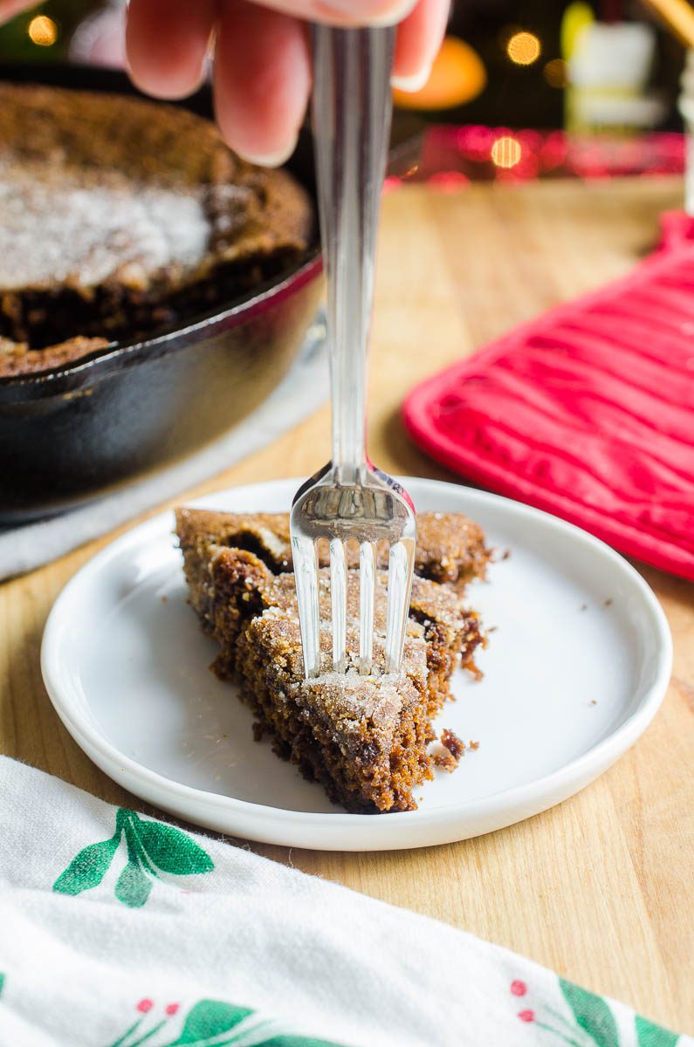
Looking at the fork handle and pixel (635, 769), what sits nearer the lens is the fork handle.
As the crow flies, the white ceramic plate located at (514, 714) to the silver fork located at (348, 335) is twelve centimetres.
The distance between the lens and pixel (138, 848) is thirty-eight centimetres.
